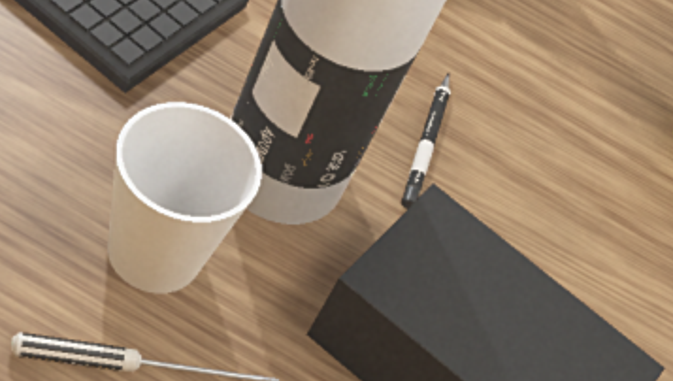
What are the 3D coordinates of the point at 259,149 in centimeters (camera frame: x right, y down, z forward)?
(-4.8, -2.5, 86.6)

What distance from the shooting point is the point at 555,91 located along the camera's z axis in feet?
3.489

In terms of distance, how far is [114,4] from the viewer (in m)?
0.953

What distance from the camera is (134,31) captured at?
94.8 centimetres

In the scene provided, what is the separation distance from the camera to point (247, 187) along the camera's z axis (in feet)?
2.654

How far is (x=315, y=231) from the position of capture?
91.4 cm

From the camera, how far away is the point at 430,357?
0.804 meters

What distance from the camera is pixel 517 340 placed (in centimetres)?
82.6

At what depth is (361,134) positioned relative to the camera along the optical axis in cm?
85.0

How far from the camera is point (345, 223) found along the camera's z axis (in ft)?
3.035
